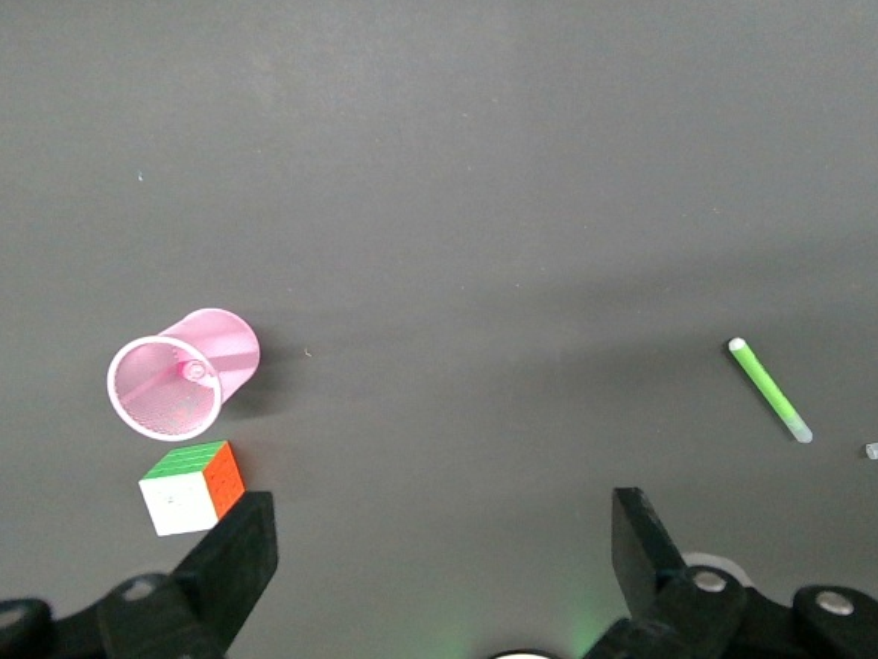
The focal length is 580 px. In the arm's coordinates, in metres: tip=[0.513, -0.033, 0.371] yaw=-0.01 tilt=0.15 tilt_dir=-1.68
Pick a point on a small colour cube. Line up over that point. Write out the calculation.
Small colour cube: pixel (193, 486)
Spot straight below the gripper: (475, 280)
Offset right in the picture: about -0.257 m
Offset up in the picture: about -0.174 m
Picture right, in the arm's axes = (cos(yaw), sin(yaw)) = (cos(-0.01), sin(-0.01)) = (1.000, -0.010)
Picture up, in the arm's axes = (-sin(yaw), cos(yaw)) = (0.010, 1.000)
Move = offset right * picture right + offset up * picture up = -0.257 * (1.000, -0.010) + (-0.174) * (0.010, 1.000) = (-0.259, -0.171) m
Goal = tip + move = (0.513, -0.033) + (-0.259, -0.171) = (0.254, -0.204) m
Length of the move = sqrt((-0.259)^2 + (-0.171)^2) = 0.310 m
Lined up already (within 0.02 m)? 0.310 >= 0.02, so no
